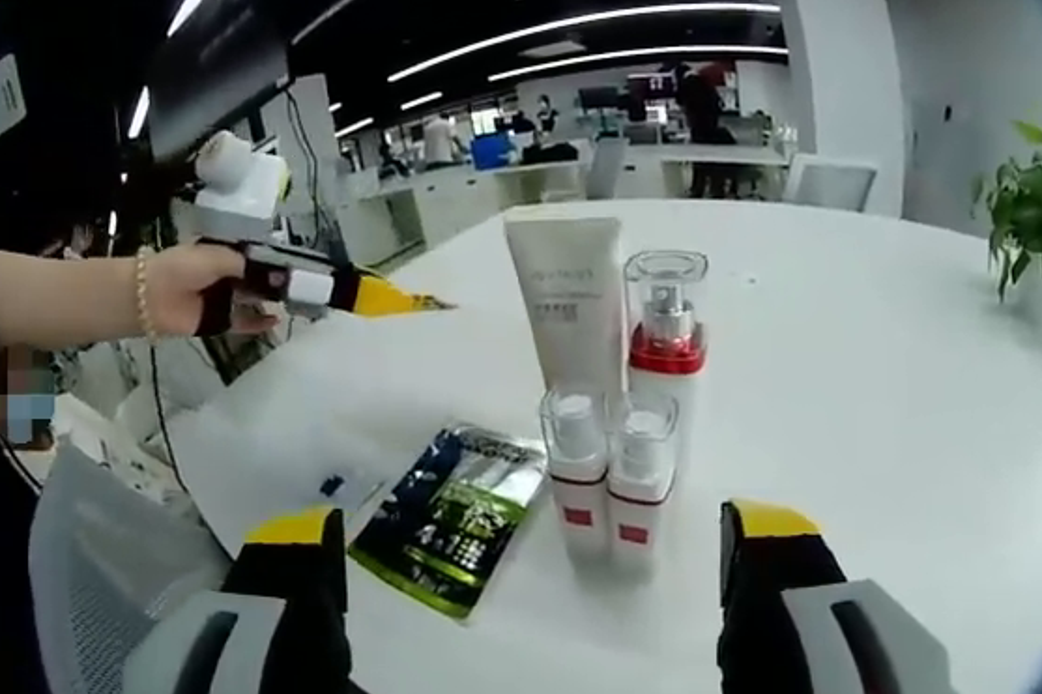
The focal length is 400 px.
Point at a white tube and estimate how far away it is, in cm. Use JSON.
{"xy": [567, 260], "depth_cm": 19.1}
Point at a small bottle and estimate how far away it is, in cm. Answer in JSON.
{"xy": [571, 410], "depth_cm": 17.0}
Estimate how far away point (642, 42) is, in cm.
400.7
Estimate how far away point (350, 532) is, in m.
0.26
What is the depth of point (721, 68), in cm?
394.4
